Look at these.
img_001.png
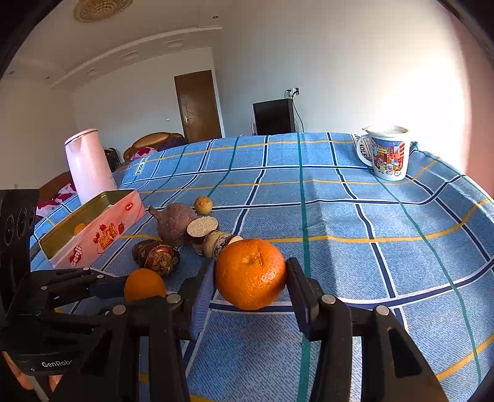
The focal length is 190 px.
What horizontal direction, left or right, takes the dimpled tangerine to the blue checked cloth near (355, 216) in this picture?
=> Right.
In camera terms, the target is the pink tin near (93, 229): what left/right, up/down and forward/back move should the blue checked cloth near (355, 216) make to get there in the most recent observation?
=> 0.349 m to the left, then 0.018 m down, then 0.009 m back.
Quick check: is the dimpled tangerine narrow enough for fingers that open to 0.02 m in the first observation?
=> No.
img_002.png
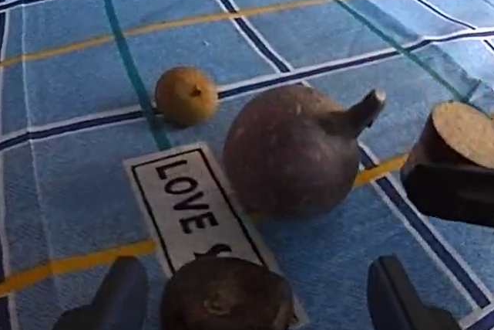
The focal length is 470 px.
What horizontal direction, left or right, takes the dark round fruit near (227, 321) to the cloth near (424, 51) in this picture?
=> Right.
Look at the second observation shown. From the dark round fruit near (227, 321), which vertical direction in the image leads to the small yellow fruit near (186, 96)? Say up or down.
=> Up.
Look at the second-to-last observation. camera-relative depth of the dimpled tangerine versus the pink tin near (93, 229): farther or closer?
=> Closer.
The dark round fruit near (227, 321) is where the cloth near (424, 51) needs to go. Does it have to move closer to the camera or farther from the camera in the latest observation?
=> Closer.
